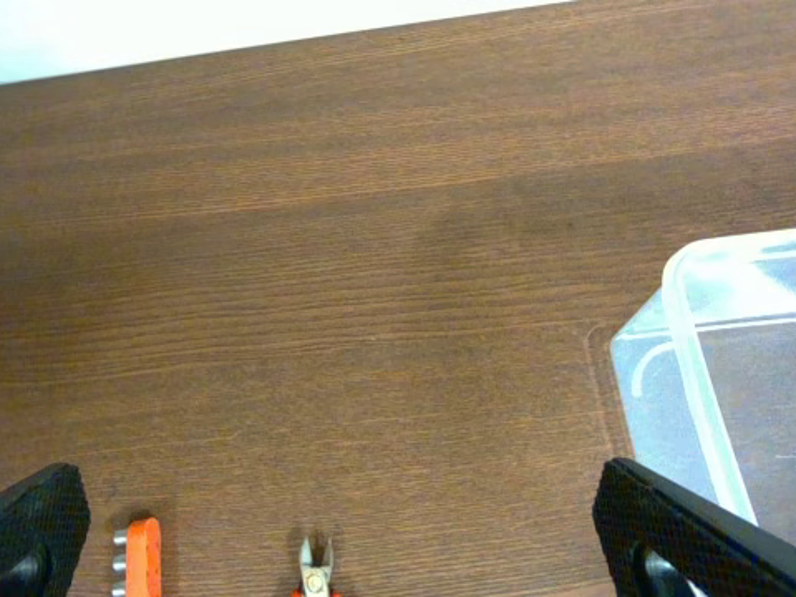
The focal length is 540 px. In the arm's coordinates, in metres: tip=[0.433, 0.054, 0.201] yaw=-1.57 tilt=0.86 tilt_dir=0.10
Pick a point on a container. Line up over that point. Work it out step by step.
Container: pixel (743, 350)
Where the gripper would land: (383, 513)
Error right in the picture ≈ 0.202 m
Error up in the picture ≈ 0.085 m
Picture right, in the arm's axes = (cos(yaw), sin(yaw)) = (cos(-1.57), sin(-1.57)) = (0.001, -1.000)
Picture up, in the arm's axes = (-sin(yaw), cos(yaw)) = (1.000, 0.001)
Move = error right × picture right + error up × picture up = 0.202 × (0.001, -1.000) + 0.085 × (1.000, 0.001) = (0.085, -0.202) m
Target = tip + move = (0.433, 0.054) + (0.085, -0.202) = (0.518, -0.148) m
Length of the move = √(0.085² + (-0.202)²) = 0.219 m
Lined up before moving (within 0.02 m)? 0.219 ≥ 0.02, so no
